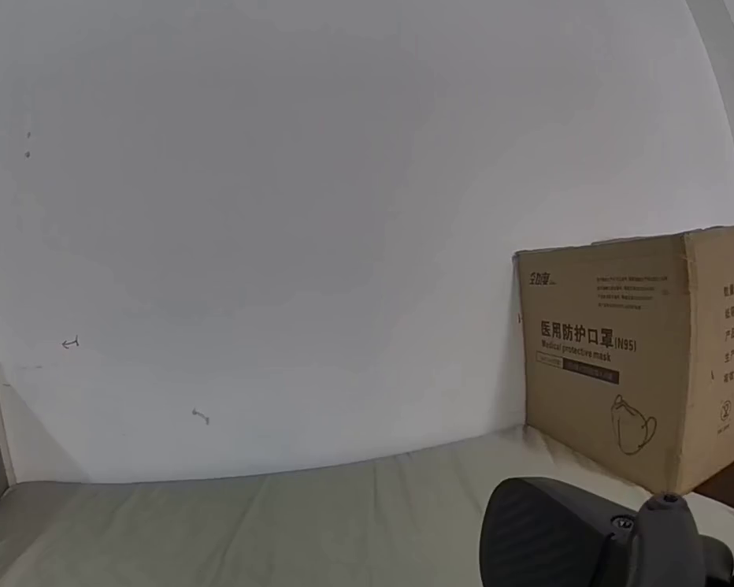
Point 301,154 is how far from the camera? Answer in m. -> It's about 1.128 m away.
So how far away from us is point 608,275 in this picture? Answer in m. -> 0.922 m or so.
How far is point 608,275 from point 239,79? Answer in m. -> About 1.031 m apart.
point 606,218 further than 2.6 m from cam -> no
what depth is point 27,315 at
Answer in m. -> 0.948 m from the camera.
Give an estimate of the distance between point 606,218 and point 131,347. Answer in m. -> Just about 1.498 m.
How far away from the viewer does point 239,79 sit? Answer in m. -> Its depth is about 1.081 m.
